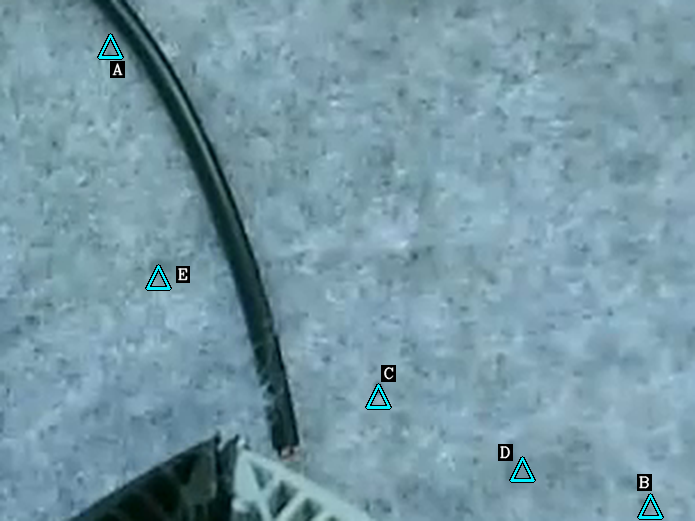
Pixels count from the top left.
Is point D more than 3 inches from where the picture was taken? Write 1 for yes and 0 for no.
1
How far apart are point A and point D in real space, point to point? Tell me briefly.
Around 3.3 inches.
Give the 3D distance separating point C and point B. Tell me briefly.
Estimated: 1.5 inches.
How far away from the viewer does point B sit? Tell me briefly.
I'd estimate 5.3 inches.
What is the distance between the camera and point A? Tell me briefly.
Close to 6.0 inches.
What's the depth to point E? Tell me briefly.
Its depth is about 5.8 inches.
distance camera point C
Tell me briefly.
It's about 5.6 inches away.
